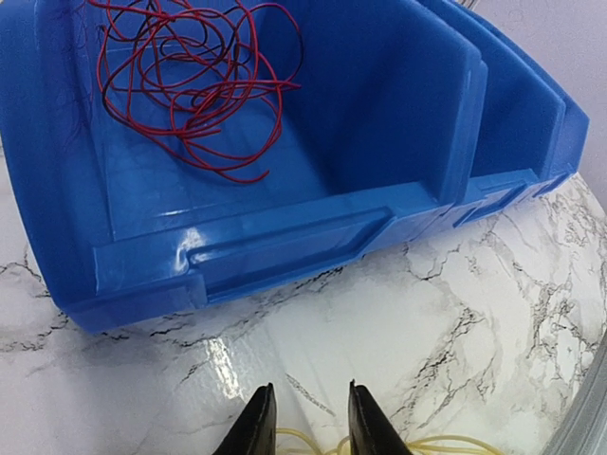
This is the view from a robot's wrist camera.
**Say the depth of pixel 157,364.
Options: 8.1 cm | 11.3 cm**
11.3 cm

**From the camera's point of view, is pixel 164,120 or pixel 158,227 farther away?
Options: pixel 158,227 | pixel 164,120**
pixel 164,120

**I need to know: is pixel 75,80 nearer the camera than pixel 474,243 is?
Options: Yes | No**
Yes

**Tell me if pixel 520,112 is nearer to the camera than 9.2 cm.
Options: Yes | No**
No

**Pixel 364,63 — depth?
Options: 14.4 cm | 22.2 cm**
14.4 cm

**How long would a straight line from pixel 164,120 to pixel 474,243 be?
Options: 5.5 cm | 23.2 cm | 11.3 cm**
23.2 cm

**How far is it from pixel 75,80 over to pixel 364,63?
Options: 12.9 cm | 26.8 cm**
12.9 cm

